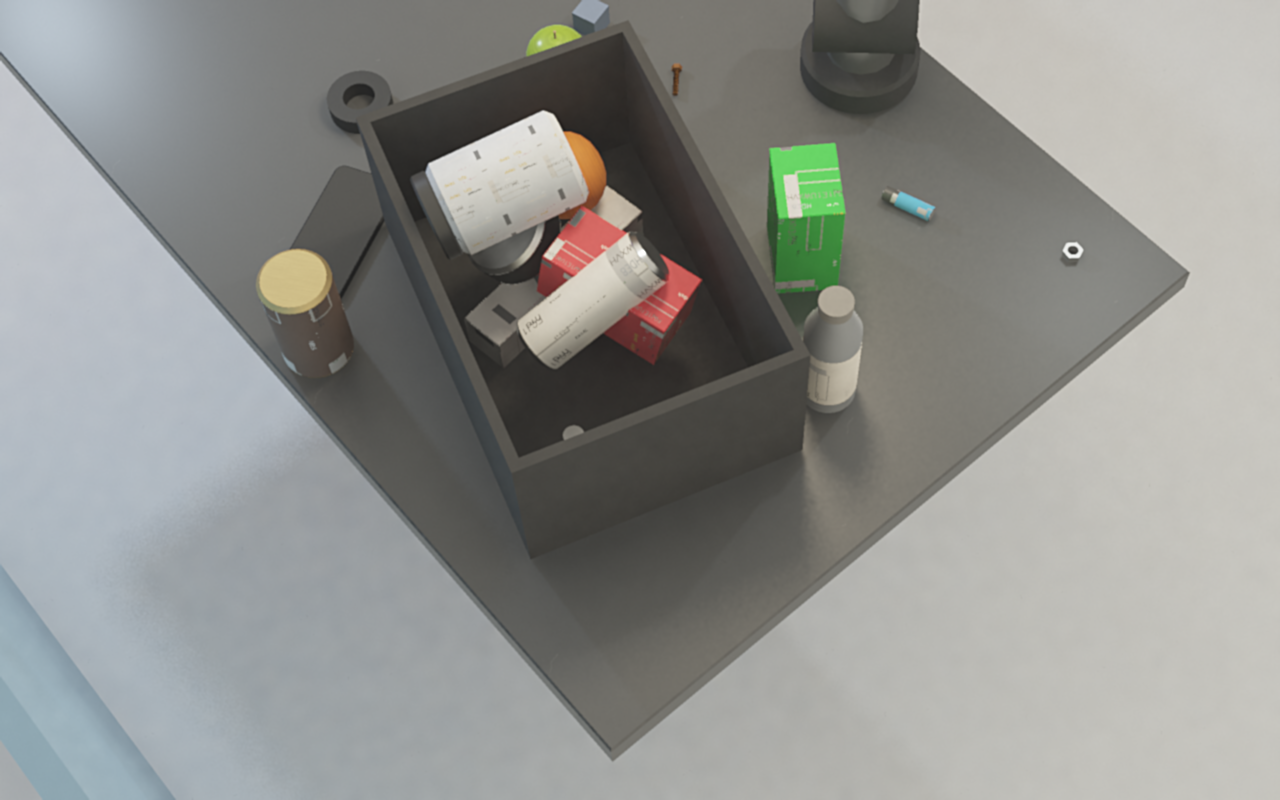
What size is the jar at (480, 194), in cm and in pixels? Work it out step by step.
Real size ≈ 13.2 cm
Edges: (428, 219), (571, 153)
Size in the image = √((571 - 428)² + (219 - 153)²) = 157 px
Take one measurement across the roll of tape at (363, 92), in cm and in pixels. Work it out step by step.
Real size ≈ 6.5 cm
Edges: (333, 119), (381, 77)
Size in the image = √((381 - 333)² + (119 - 77)²) = 64 px
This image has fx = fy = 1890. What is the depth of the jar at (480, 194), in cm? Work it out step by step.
Distance = focal length × real size / size in the image = 1890 × 13.2 / 157 = 158.9 cm
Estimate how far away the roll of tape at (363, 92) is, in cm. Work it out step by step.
Distance = focal length × real size / size in the image = 1890 × 6.5 / 64 = 192.0 cm
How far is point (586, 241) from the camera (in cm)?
163.0
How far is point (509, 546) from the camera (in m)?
1.646
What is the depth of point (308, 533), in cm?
248.4
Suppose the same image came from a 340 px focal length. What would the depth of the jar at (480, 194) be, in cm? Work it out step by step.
Distance = focal length × real size / size in the image = 340 × 13.2 / 157 = 28.6 cm
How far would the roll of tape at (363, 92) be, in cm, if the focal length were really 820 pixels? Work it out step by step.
Distance = focal length × real size / size in the image = 820 × 6.5 / 64 = 83.3 cm
